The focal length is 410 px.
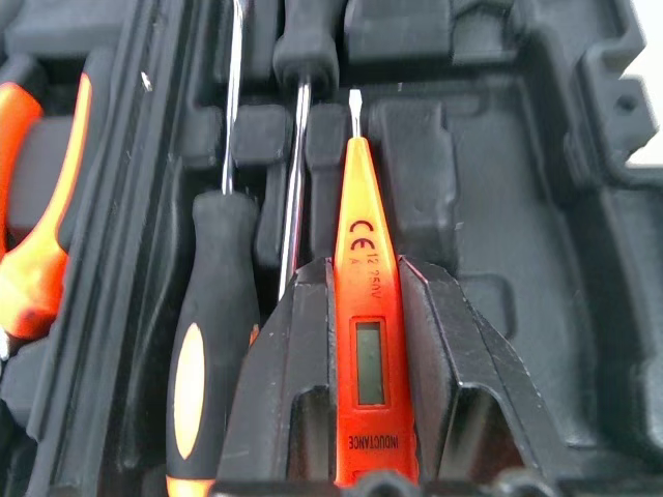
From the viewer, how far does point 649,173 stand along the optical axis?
0.100 meters

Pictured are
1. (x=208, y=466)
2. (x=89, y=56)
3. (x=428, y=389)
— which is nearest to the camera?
(x=428, y=389)

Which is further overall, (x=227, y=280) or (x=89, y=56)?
(x=89, y=56)

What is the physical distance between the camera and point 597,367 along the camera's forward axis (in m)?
0.103

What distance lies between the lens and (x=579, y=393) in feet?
0.341

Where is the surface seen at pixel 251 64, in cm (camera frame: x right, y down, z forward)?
(-2.7, -6.4, 13.8)

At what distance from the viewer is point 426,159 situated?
0.113 metres

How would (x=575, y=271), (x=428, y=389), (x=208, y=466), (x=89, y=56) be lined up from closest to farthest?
(x=428, y=389) < (x=208, y=466) < (x=575, y=271) < (x=89, y=56)

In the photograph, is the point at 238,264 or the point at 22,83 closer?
the point at 238,264

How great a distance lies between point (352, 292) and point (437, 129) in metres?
0.055

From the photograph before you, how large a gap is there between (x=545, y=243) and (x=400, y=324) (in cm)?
5.6

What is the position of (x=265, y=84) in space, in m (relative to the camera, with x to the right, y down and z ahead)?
(-0.021, -0.055, 0.134)

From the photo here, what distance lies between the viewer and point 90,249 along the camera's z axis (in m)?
0.111

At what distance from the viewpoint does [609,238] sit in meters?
0.102

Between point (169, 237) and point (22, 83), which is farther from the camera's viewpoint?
point (22, 83)

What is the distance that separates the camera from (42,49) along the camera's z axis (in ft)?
0.487

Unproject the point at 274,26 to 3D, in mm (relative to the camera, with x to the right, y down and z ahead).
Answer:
(-19, -79, 141)

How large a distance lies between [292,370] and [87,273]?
7.6 centimetres

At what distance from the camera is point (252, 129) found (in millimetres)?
124

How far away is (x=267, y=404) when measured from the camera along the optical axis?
0.192ft

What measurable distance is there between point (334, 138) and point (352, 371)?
6.7cm

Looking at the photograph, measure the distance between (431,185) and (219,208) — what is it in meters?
0.059

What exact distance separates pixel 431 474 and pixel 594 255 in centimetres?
7.5
